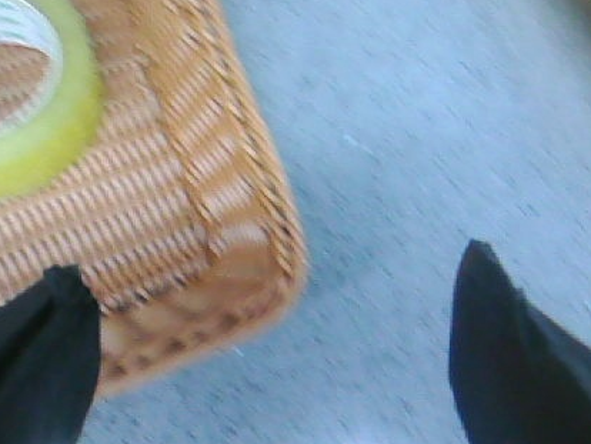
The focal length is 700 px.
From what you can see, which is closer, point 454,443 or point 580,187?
point 454,443

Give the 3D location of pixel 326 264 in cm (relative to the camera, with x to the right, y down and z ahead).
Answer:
(1.6, 2.3, 37.6)

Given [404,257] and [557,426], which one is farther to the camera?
[404,257]

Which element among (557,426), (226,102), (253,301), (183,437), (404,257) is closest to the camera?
(557,426)

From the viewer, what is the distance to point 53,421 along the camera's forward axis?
10.0 cm

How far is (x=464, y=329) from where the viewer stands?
117mm

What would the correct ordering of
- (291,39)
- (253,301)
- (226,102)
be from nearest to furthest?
(253,301)
(226,102)
(291,39)

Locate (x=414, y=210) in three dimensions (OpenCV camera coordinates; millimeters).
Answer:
(66, -6, 390)

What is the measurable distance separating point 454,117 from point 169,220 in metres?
0.176

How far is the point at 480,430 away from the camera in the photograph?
0.355 feet

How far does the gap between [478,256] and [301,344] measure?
25.7cm

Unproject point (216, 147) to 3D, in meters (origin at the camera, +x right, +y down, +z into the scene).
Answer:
(-0.039, -0.036, 0.340)

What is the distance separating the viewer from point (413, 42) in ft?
1.372

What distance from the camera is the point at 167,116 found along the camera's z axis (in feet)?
1.214

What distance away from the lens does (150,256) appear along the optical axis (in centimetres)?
35.4

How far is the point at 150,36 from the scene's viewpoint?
0.373 meters

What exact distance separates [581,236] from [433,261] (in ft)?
0.284

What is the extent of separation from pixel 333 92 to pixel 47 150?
16.4 cm

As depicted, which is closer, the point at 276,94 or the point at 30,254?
the point at 30,254

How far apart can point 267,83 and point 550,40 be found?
6.98 inches

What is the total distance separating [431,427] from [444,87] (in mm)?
190

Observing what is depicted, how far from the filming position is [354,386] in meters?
0.361

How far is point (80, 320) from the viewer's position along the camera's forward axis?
0.106 m
